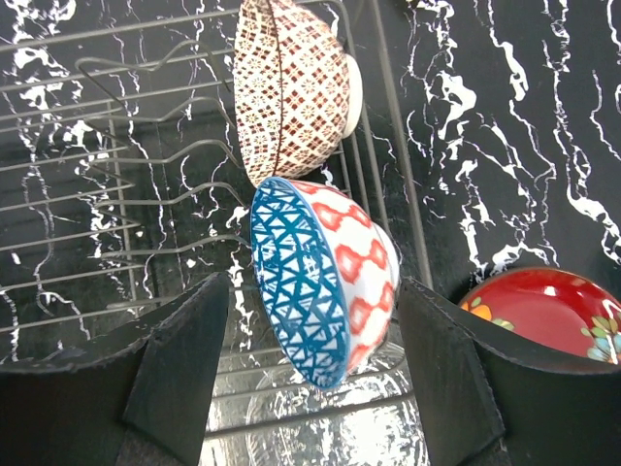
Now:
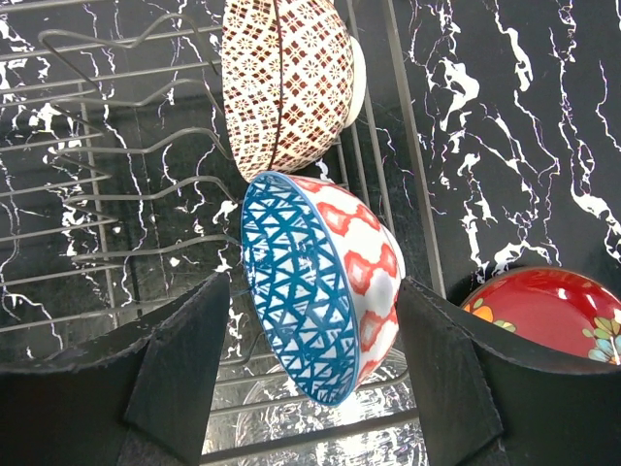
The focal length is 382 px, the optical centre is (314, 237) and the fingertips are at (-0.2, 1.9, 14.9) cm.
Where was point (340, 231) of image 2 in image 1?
[332, 227]
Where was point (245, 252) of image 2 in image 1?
[255, 253]
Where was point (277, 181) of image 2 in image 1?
[280, 185]
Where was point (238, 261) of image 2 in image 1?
[249, 262]
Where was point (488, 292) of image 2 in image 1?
[485, 291]
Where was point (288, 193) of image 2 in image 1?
[292, 197]
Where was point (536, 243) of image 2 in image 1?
[533, 245]
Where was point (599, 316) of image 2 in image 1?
[596, 316]
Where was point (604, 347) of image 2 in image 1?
[602, 345]
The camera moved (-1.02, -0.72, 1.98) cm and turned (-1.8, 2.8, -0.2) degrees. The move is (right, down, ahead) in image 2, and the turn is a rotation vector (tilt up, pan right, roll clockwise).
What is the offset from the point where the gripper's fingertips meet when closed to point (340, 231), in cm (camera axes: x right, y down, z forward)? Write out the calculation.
In image 1: (332, 227)
Lens distortion: small
Without the rotation = (332, 227) rotated by (1.8, -2.8, 0.2) degrees = (313, 215)
Parallax in x = 313 - 340 = -27 px
Pixels from centre = 313 - 314 = -1 px
Depth = (focal length * move right - pixels from centre * move ahead) / parallax = (382 * (-1.02) - (-1) * 1.98) / (-27) = (-389.64 - (-1.98)) / (-27) = -387.66 / (-27) = 14.4 cm
Right of the camera = (x - centre x) * depth / focal length = (340 - 314) * 14.4 / 382 = 1.0 cm
Down from the camera = (y - centre y) * depth / focal length = (231 - 237) * 14.4 / 382 = -0.2 cm
Offset = (right, down, depth) - fingertips = (1.0, -0.2, 14.4) - (-0.2, 1.9, 14.9) = (1.2, -2.1, -0.5) cm
Would closing now pinch that exact spot? maybe
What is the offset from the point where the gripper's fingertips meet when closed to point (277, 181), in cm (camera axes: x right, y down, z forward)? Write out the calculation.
In image 1: (280, 185)
Lens distortion: small
Without the rotation = (280, 185) rotated by (1.8, -2.8, 0.2) degrees = (261, 172)
Parallax in x = 261 - 277 = -16 px
Pixels from centre = 261 - 314 = -53 px
Depth = (focal length * move right - pixels from centre * move ahead) / parallax = (382 * (-1.02) - (-53) * 1.98) / (-16) = (-389.64 - (-104.94)) / (-16) = -284.7 / (-16) = 17.8 cm
Right of the camera = (x - centre x) * depth / focal length = (277 - 314) * 17.8 / 382 = -1.7 cm
Down from the camera = (y - centre y) * depth / focal length = (181 - 237) * 17.8 / 382 = -2.6 cm
Offset = (right, down, depth) - fingertips = (-1.7, -2.6, 17.8) - (-0.2, 1.9, 14.9) = (-1.5, -4.5, 2.9) cm
Would closing now pinch that exact spot? no
